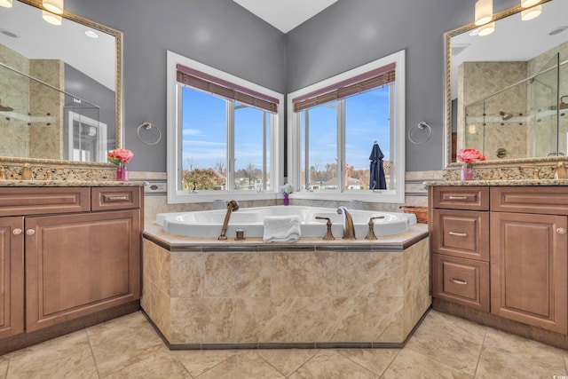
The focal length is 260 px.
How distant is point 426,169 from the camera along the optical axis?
237 centimetres

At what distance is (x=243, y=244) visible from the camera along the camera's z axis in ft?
4.78

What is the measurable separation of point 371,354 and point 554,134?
1.93m

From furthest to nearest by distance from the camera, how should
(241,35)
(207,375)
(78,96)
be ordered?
1. (241,35)
2. (78,96)
3. (207,375)

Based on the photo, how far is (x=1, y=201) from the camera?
138 centimetres

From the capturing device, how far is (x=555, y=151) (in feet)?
5.95

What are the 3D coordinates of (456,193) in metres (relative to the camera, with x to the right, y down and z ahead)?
(1.20, 0.03, 1.84)

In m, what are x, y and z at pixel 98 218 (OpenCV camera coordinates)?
(-1.20, 0.19, 1.72)

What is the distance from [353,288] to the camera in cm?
146

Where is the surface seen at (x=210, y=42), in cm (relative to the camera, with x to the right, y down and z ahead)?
(-78, -157, 281)

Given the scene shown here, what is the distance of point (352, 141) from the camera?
302 cm

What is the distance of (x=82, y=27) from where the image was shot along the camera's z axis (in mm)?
2055

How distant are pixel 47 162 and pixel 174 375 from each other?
1683 mm

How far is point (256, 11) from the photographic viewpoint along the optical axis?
3.16m

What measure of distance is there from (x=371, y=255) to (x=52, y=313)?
1.85m

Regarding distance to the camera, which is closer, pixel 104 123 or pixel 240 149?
pixel 104 123

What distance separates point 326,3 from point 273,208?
2427 millimetres

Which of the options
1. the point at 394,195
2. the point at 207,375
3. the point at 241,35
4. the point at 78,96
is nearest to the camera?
the point at 207,375

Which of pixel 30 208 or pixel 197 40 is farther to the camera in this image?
pixel 197 40

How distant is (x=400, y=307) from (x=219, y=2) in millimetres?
3325

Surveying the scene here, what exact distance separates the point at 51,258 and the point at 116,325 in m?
0.58

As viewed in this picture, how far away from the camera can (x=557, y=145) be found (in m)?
1.81

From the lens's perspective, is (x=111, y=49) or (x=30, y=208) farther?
(x=111, y=49)
